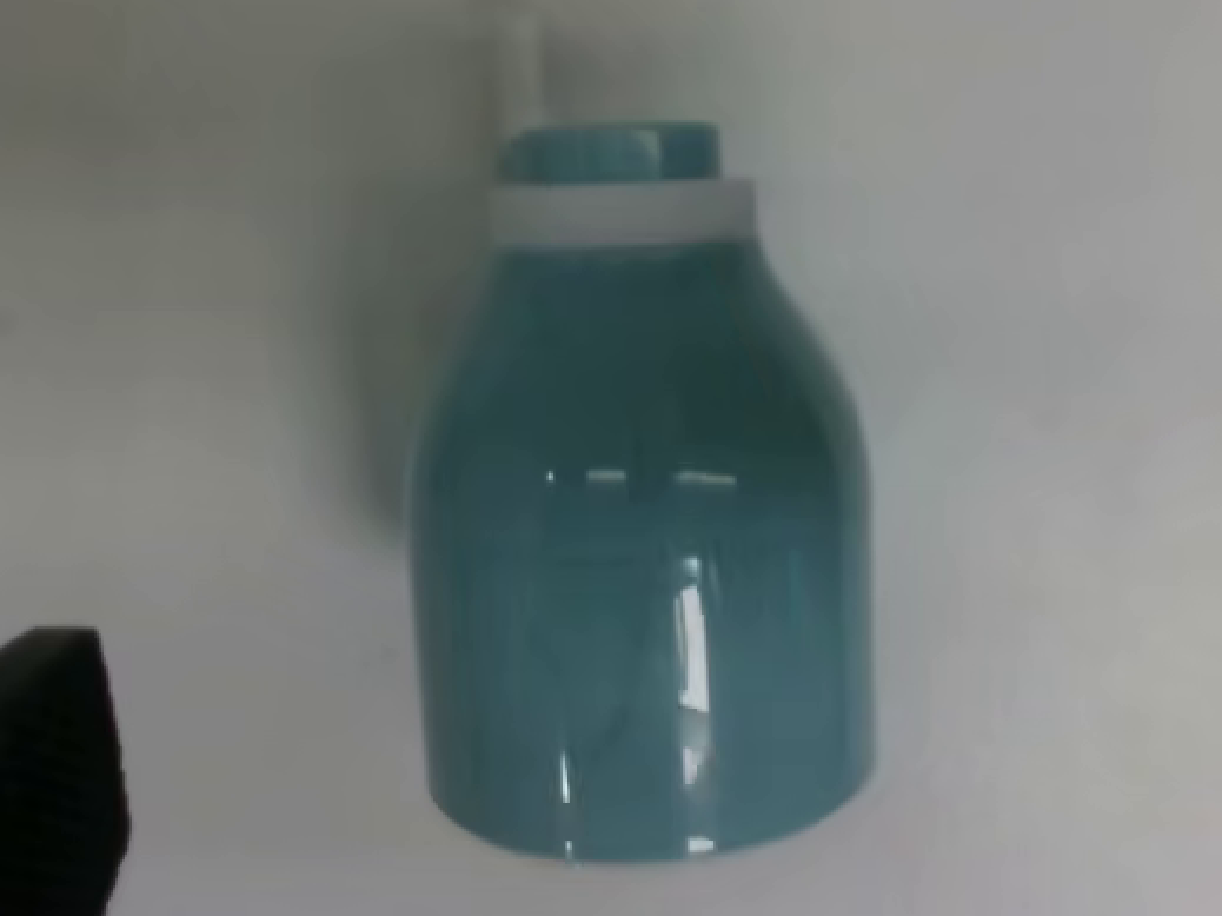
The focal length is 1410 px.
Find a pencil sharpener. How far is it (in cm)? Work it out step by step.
Location: (636, 540)
Endpoints: (631, 123), (647, 860)
Size in pixels = √((647 - 631)² + (860 - 123)²) = 737 px
True size ≈ 8.7 cm
Distance from the camera = focal length × true size / size in pixels = 1410 × 8.7 / 737 = 16.6 cm
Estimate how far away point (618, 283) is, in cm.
16.8
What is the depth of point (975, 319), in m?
0.249
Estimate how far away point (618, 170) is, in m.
0.171
